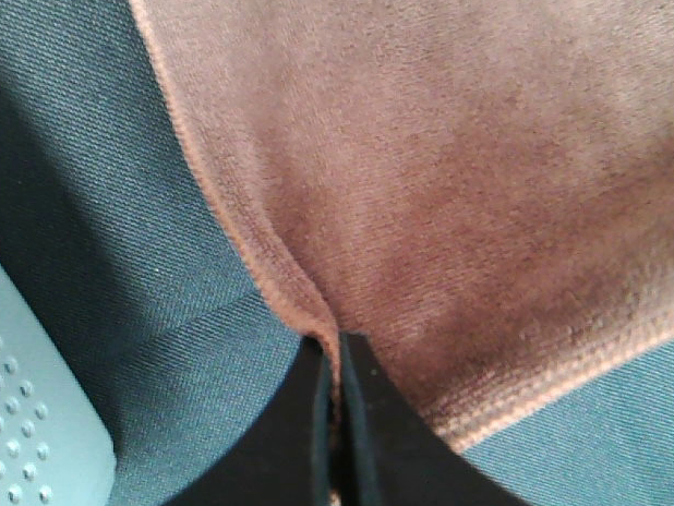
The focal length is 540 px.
nearer the camera? pixel column 635, row 80 or pixel column 290, row 401 pixel column 290, row 401
Please tell me the depth of the towel @ column 454, row 190 as seen from the camera. No need to be exact. Say it as you would aloud. twenty centimetres
Find the distance between pixel column 429, row 465 and the camera. No need to be exact. Say it as you would aloud. seven centimetres
depth check: pixel column 16, row 441 beyond pixel column 261, row 420? Return a boolean. true
